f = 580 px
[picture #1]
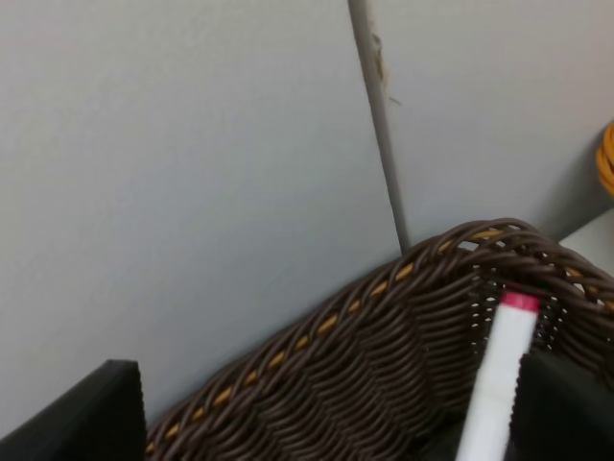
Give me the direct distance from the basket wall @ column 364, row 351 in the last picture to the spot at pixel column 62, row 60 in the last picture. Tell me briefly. Close to 197 mm.
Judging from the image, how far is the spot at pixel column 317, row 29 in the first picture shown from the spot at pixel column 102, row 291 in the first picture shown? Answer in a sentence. They're about 153 mm apart.
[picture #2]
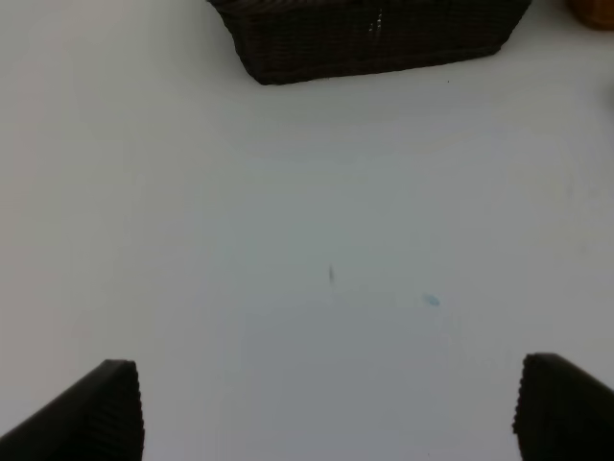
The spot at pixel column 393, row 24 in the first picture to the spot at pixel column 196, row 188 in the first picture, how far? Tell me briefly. Straight line: 114 mm.
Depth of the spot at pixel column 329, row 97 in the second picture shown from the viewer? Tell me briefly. Close to 523 mm.
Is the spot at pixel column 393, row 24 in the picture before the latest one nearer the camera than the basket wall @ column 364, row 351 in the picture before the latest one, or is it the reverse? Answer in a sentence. The spot at pixel column 393, row 24 in the picture before the latest one sits closer.
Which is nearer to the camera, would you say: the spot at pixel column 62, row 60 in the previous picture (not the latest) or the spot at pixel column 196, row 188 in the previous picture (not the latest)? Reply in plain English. Going with the spot at pixel column 62, row 60 in the previous picture (not the latest).
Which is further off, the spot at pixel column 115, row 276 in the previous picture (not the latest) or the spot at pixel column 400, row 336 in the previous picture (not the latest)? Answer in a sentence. The more distant is the spot at pixel column 400, row 336 in the previous picture (not the latest).
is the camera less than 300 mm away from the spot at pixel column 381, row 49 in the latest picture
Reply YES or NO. NO.
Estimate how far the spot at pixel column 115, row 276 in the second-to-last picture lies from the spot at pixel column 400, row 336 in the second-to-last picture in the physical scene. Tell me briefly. approx 149 mm
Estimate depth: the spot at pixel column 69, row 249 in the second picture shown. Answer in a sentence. It's roughly 427 mm from the lens.
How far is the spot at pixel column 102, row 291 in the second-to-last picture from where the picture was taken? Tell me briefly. Depth: 272 mm.
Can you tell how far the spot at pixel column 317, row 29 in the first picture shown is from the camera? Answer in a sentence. It's roughly 249 mm from the lens.
